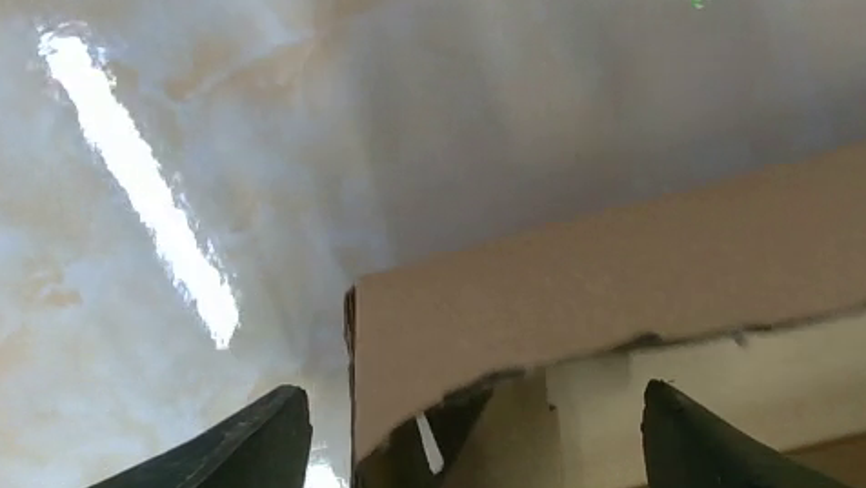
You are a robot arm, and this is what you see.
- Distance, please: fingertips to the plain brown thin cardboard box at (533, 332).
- About 4.3 cm from the plain brown thin cardboard box at (533, 332).
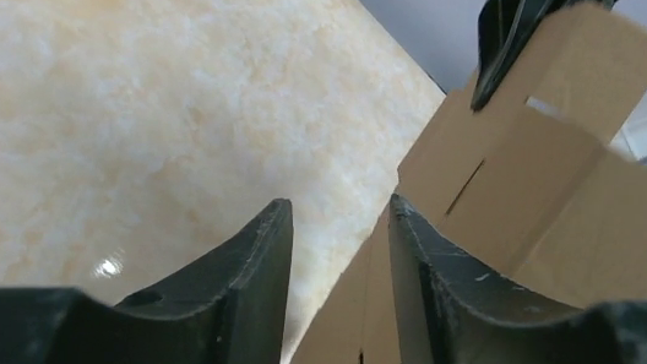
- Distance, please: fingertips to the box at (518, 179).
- About 7.6 cm from the box at (518, 179).
